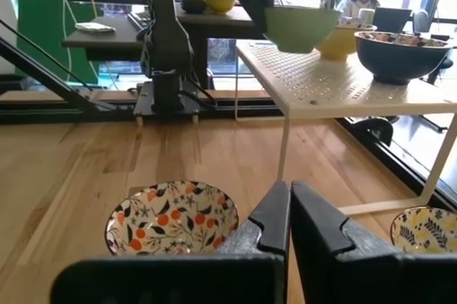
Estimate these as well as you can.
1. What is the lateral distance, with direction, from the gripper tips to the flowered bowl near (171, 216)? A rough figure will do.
11 cm left
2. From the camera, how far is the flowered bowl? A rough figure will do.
32 cm
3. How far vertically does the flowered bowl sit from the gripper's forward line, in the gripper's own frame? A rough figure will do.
13 cm down
